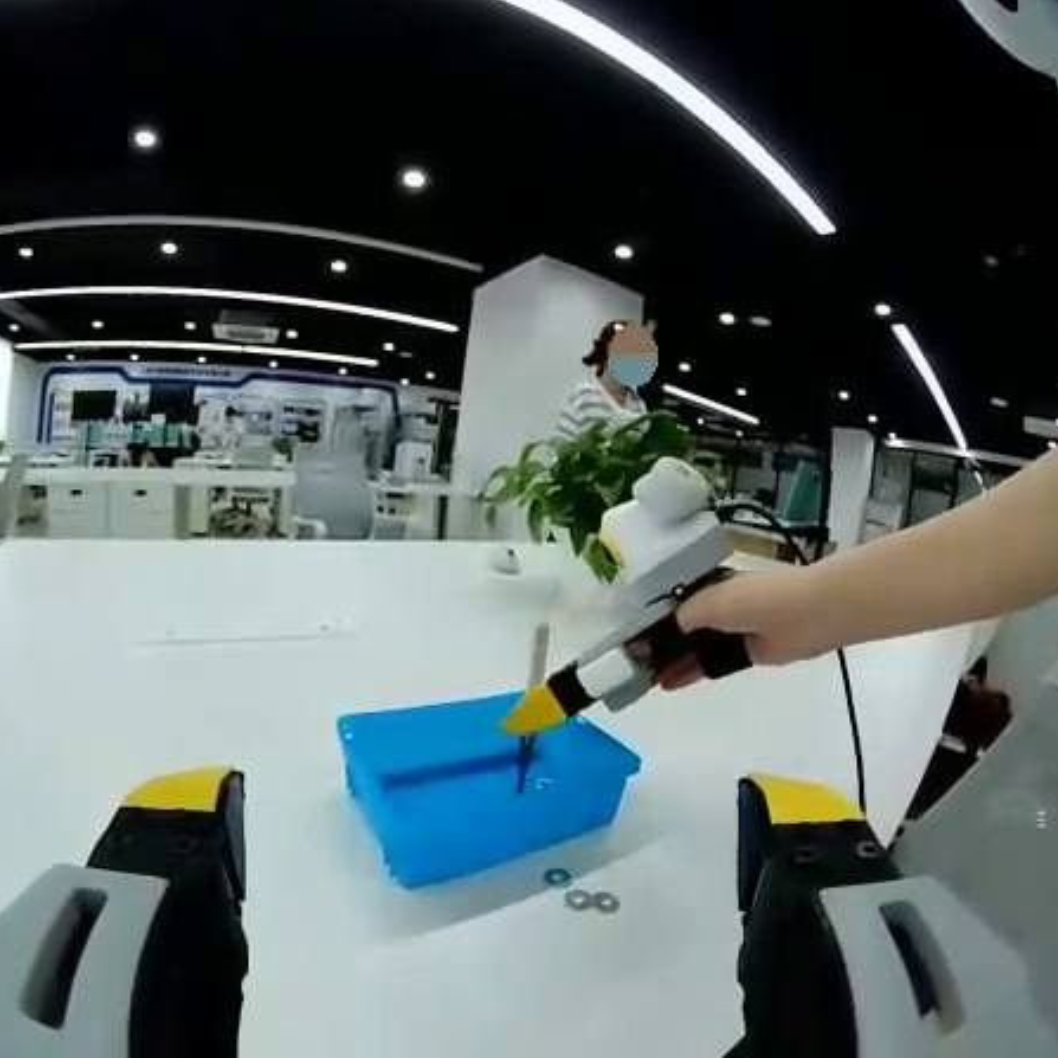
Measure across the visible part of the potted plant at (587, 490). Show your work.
Physical size ≈ 32.0 cm
Opposite edges: (538, 539), (668, 412)
Size in the image = √((668 - 538)² + (539 - 412)²) = 182 px
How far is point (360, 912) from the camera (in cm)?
19.9
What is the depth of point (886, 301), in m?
2.487
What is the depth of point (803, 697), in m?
0.508
